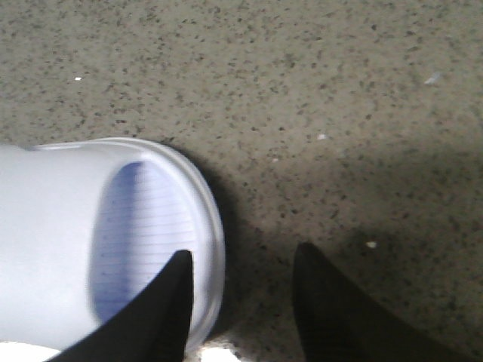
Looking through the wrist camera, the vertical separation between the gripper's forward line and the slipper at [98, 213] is 0.4 cm up.
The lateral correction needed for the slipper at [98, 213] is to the left.
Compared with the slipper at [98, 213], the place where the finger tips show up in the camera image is lower.
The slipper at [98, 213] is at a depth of 14.9 cm.
